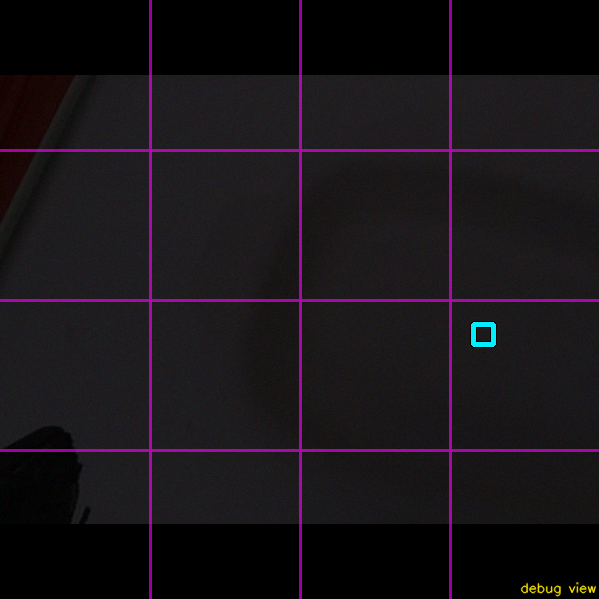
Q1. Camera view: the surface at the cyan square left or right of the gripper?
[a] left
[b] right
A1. b

